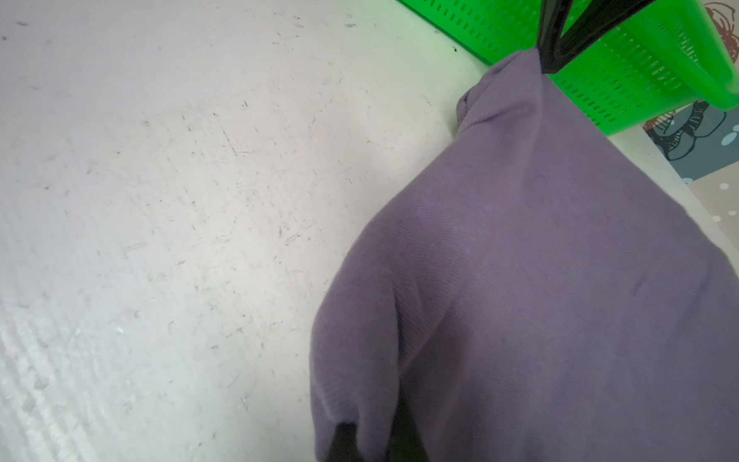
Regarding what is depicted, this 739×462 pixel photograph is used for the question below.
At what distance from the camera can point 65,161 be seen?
13.0 cm

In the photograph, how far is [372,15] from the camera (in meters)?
0.246

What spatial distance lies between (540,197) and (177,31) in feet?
0.780

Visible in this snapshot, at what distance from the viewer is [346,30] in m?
0.227

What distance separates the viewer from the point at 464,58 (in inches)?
10.79

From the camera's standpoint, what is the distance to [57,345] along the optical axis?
4.34 inches

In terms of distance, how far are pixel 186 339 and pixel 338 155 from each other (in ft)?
0.401

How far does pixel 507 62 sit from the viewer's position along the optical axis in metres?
0.186

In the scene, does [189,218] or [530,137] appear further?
[530,137]

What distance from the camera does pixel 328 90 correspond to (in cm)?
19.9

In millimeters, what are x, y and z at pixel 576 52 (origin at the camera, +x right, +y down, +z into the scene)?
(130, -105, 172)

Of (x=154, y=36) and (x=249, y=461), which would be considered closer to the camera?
(x=249, y=461)

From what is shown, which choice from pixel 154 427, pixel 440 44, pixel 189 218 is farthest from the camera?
pixel 440 44

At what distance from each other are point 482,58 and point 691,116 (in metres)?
0.329

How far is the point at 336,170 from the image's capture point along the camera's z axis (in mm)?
179

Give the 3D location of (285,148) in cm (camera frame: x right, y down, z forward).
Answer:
(-5.0, -4.7, 17.1)

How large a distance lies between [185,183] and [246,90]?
69mm
